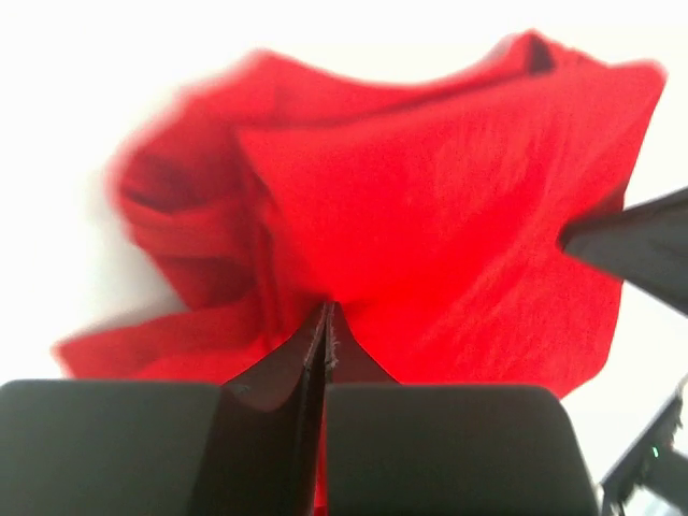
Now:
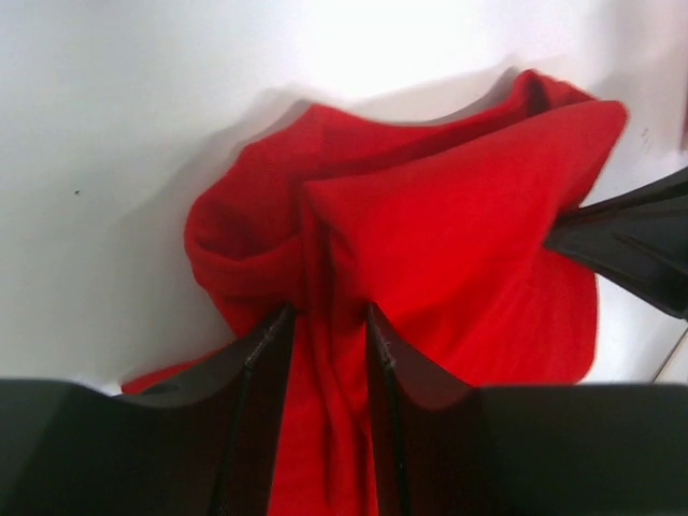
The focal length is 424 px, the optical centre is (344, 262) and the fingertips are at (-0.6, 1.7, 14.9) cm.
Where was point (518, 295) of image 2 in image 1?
[508, 284]
